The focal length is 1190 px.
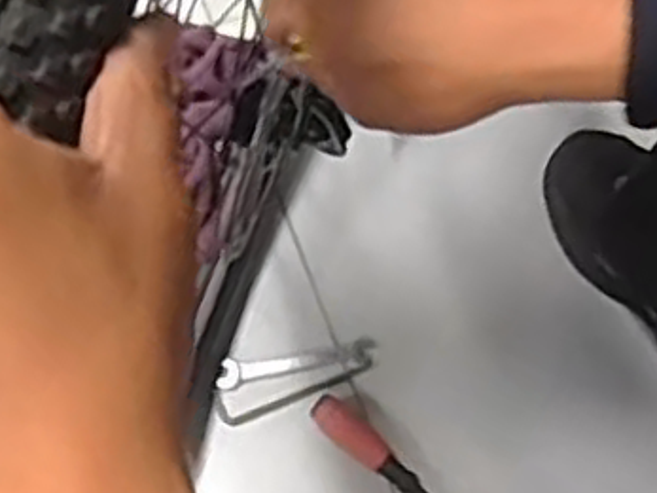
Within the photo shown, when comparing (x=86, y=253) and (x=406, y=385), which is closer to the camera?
(x=86, y=253)

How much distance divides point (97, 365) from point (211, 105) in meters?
0.343

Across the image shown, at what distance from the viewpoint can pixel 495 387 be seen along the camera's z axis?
3.002 ft

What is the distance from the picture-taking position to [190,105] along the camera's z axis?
0.578m

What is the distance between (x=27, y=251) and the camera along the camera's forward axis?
0.804 ft

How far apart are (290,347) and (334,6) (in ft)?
1.709

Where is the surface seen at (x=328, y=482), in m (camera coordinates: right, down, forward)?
(0.000, 0.173, 0.874)

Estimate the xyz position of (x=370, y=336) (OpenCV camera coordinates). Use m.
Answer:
(0.032, 0.070, 0.923)

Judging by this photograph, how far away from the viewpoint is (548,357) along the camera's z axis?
0.927 metres

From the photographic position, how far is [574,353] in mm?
927

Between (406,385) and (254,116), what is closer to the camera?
(254,116)

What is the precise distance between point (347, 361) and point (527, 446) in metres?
0.150

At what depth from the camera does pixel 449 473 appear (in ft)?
2.902

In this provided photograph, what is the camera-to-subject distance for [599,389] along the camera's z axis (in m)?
0.916

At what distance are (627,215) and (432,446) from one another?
0.747 ft

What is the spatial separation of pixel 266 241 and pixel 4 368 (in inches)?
27.22

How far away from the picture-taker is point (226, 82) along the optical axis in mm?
581

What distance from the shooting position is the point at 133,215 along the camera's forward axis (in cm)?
26.9

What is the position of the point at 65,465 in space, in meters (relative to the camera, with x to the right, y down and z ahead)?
(-0.055, 0.045, 0.247)

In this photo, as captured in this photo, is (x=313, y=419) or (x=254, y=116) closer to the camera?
(x=254, y=116)

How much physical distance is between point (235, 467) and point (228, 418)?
40 mm

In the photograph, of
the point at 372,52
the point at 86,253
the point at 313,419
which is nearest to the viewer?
the point at 86,253

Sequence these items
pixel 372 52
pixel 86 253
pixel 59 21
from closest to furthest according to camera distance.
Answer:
pixel 86 253
pixel 59 21
pixel 372 52
